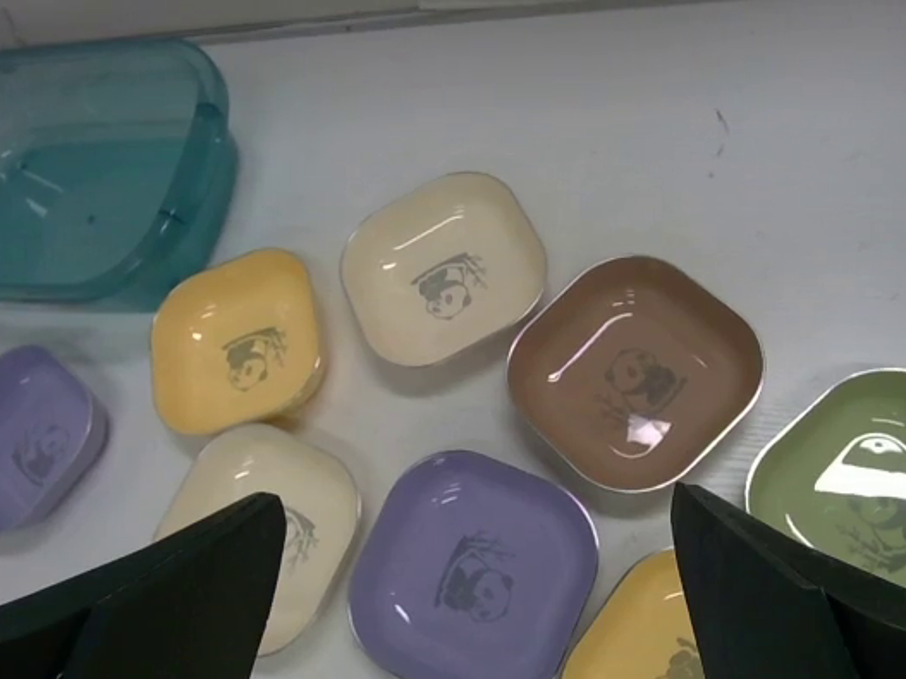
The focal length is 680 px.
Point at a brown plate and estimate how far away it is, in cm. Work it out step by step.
Location: (636, 370)
Endpoints: (556, 449), (710, 295)
Apparent span = √((710 − 556)² + (449 − 295)²) = 218 px
Actual span ≈ 14.1 cm
Distance = focal length × actual span ÷ apparent span = 680 × 14.1 ÷ 218 = 44.0 cm
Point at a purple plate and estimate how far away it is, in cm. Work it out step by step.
Location: (475, 568)
Endpoints: (370, 538), (574, 625)
Apparent span = √((574 − 370)² + (625 − 538)²) = 222 px
Actual span ≈ 13.9 cm
Distance = focal length × actual span ÷ apparent span = 680 × 13.9 ÷ 222 = 42.6 cm
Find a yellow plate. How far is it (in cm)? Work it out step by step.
Location: (239, 356)
Endpoints: (153, 364), (316, 320)
Apparent span = √((316 − 153)² + (364 − 320)²) = 169 px
Actual span ≈ 13.0 cm
Distance = focal length × actual span ÷ apparent span = 680 × 13.0 ÷ 169 = 52.3 cm
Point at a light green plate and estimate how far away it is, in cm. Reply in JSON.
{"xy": [893, 477], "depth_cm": 39.8}
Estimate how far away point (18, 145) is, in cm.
69.5
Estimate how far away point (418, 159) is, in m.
0.57
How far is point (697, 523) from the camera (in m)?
0.13
